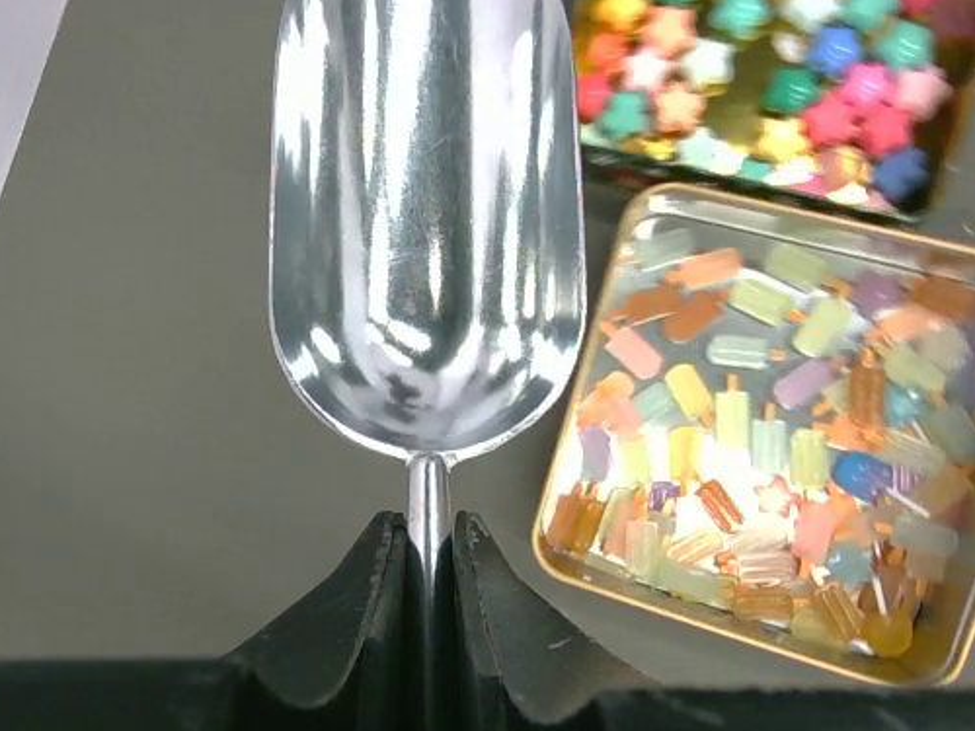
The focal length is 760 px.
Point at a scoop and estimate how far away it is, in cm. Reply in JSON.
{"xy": [426, 221], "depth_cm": 13.1}
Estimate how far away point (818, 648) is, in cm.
36.1
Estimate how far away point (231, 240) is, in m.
0.433
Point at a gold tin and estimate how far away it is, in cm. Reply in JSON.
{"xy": [741, 221], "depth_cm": 36.6}
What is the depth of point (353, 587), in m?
0.103
